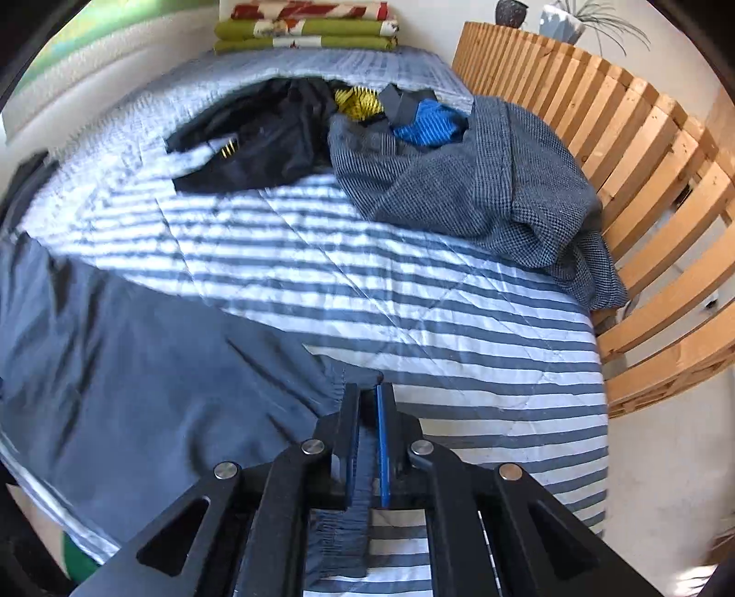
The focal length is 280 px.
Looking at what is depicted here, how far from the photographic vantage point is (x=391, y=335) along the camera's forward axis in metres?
0.214

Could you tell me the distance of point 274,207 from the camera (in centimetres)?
26.1

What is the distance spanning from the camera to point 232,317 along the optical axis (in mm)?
195

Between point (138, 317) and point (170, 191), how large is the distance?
185 mm

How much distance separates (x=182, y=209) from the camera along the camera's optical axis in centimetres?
24.9

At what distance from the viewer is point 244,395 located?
6.42 inches

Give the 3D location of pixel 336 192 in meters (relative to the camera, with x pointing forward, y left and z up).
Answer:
(0.280, 0.033, 0.134)

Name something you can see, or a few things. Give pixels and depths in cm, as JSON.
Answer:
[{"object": "striped quilt", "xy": [437, 294], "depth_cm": 23.7}]

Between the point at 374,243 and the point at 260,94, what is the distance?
0.297 meters

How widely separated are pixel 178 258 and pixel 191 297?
52mm

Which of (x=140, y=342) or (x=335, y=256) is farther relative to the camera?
(x=335, y=256)

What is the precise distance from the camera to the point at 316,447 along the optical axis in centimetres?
7.2

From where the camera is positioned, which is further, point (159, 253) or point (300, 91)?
point (300, 91)

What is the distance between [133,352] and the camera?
6.43 inches

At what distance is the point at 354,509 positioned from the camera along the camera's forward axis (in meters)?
0.143

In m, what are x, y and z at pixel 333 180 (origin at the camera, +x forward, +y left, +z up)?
(0.288, 0.038, 0.153)

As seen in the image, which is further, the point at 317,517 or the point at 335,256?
the point at 335,256

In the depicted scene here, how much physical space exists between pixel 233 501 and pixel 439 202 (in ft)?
0.848
